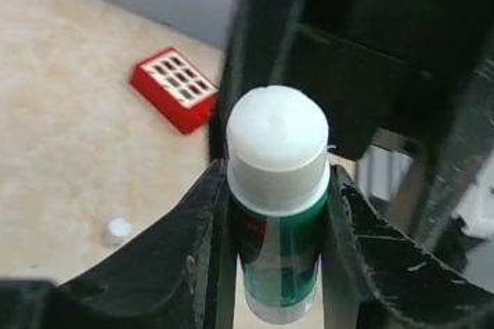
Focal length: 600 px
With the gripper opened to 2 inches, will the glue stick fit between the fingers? yes
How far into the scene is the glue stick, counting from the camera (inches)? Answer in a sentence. It's roughly 4.1 inches from the lens.
